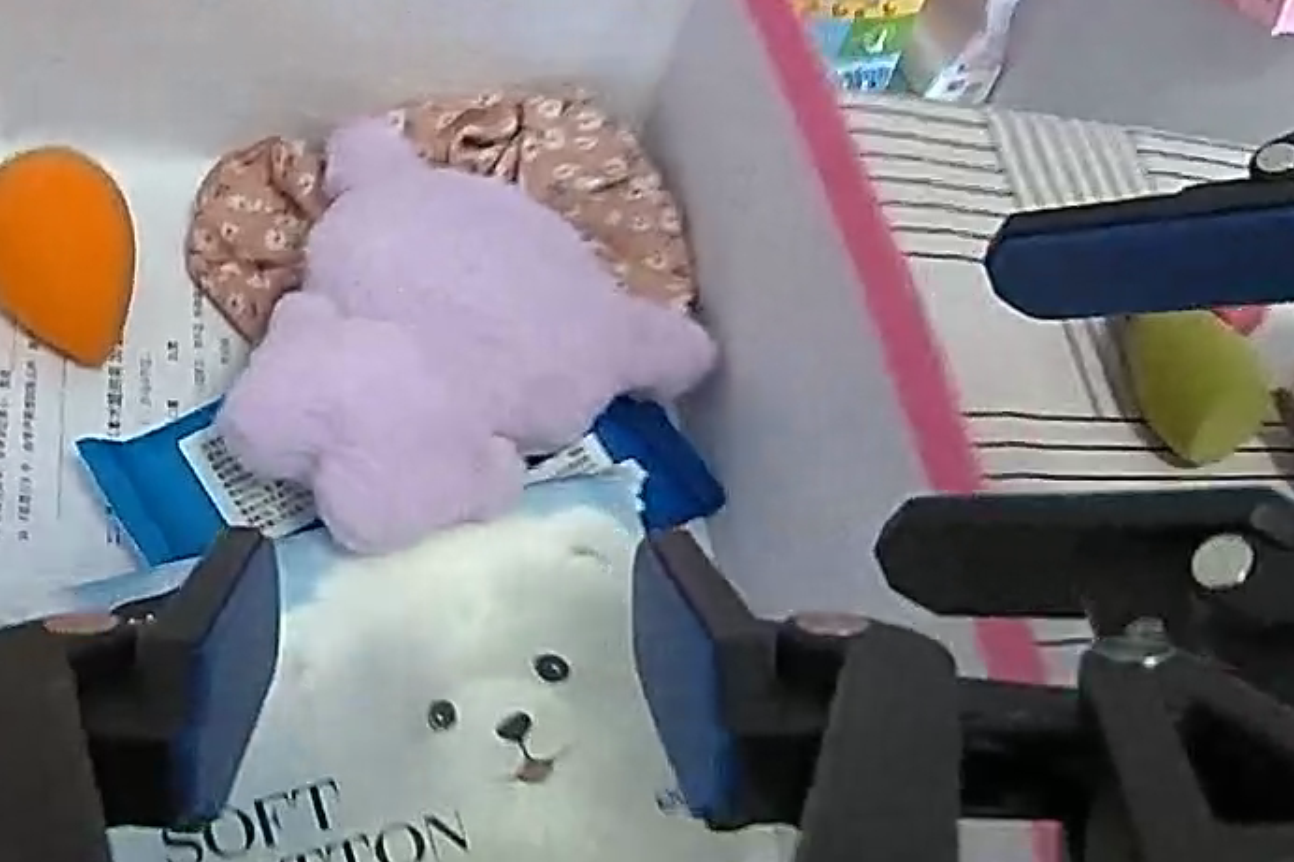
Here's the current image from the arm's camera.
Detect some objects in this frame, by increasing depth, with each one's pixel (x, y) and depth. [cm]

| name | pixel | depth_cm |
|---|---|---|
| blue plastic packet | [172, 488] | 28.9 |
| purple teddy bear | [442, 331] | 29.3 |
| brown patterned scrunchie | [251, 217] | 35.2 |
| green plush toy | [1199, 384] | 37.5 |

